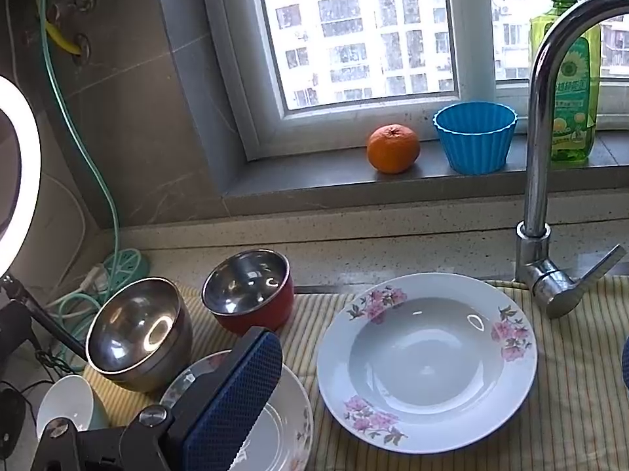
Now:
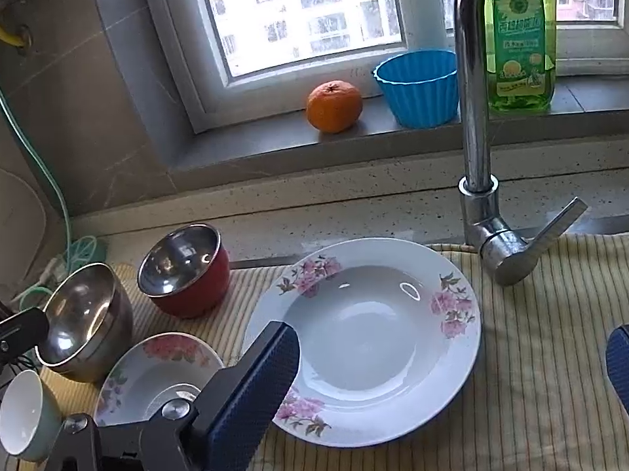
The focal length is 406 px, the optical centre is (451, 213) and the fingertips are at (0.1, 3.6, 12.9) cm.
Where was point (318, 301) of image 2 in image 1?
[386, 327]
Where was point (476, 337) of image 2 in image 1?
[533, 360]
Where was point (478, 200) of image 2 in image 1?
[533, 244]
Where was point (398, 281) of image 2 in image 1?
[464, 313]
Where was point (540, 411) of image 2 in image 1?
[584, 423]
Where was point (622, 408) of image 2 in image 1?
out of view
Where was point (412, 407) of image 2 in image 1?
[477, 420]
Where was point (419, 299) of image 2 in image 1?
[483, 329]
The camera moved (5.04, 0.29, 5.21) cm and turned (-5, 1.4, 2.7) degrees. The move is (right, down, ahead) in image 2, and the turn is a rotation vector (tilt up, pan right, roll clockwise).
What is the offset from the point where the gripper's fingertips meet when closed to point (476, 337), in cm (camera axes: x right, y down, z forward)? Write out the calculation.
Same point in image 1: (533, 360)
Lens distortion: too large to triangulate
Depth by eye ~ 29.6 cm
Right of the camera ~ 1.9 cm
Down from the camera ~ 9.3 cm
From the fingertips = (right, down, depth) - fingertips = (1.9, 9.3, 29.6) - (0.1, 3.6, 12.9) = (1.8, 5.7, 16.7) cm
Between the fingers? no
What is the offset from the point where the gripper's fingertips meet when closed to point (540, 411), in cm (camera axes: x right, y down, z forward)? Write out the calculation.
Same point in image 1: (584, 423)
Lens distortion: too large to triangulate
Depth by eye ~ 27.3 cm
Right of the camera ~ 6.6 cm
Down from the camera ~ 14.8 cm
From the fingertips = (right, down, depth) - fingertips = (6.6, 14.8, 27.3) - (0.1, 3.6, 12.9) = (6.5, 11.2, 14.4) cm
Between the fingers? no
